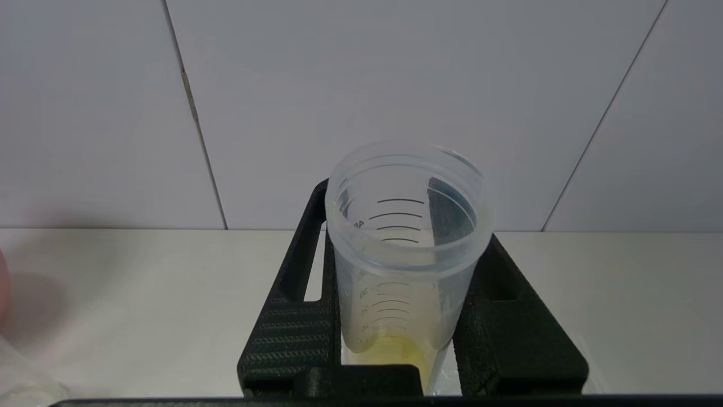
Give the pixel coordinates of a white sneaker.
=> I can't see the white sneaker here.
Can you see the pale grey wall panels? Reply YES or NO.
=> YES
